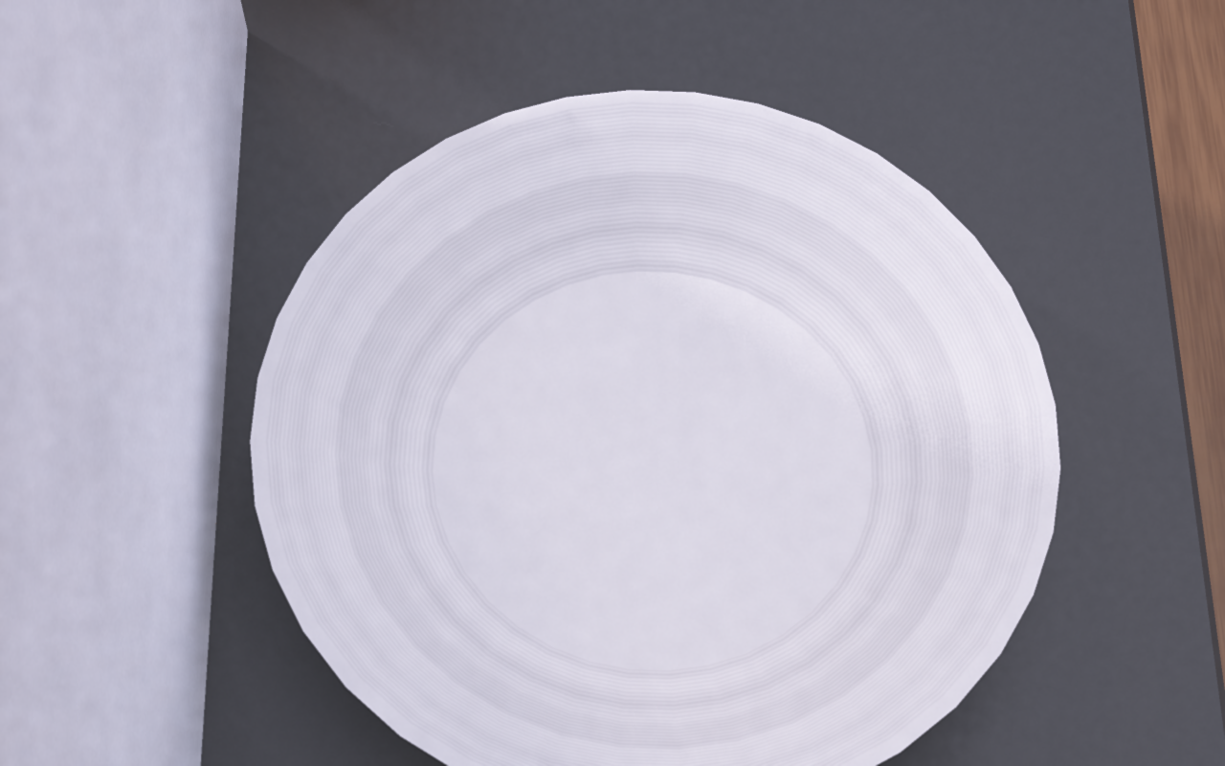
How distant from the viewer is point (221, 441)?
43.5 cm

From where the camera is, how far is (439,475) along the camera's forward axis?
16.86 inches

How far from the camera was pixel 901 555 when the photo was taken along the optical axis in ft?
1.369

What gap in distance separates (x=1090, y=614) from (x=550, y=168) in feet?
0.494

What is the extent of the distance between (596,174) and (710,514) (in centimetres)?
8.2

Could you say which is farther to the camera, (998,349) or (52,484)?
(998,349)

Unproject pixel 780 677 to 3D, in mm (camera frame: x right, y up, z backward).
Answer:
(34, -59, -405)

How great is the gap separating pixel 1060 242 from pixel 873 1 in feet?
0.256

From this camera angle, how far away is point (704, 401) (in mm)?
438

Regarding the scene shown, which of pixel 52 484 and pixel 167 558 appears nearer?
pixel 52 484

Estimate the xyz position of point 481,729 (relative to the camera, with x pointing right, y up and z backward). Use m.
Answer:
(-0.025, -0.066, -0.389)

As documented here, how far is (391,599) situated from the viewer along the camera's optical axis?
0.406 meters

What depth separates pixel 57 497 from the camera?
289 millimetres

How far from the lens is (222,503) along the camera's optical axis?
42.9cm

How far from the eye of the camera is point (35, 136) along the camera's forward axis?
280 millimetres

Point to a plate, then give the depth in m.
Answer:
(655, 443), 0.433 m

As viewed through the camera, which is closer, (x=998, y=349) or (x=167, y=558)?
(x=167, y=558)

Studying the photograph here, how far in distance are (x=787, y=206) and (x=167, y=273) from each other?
0.469ft
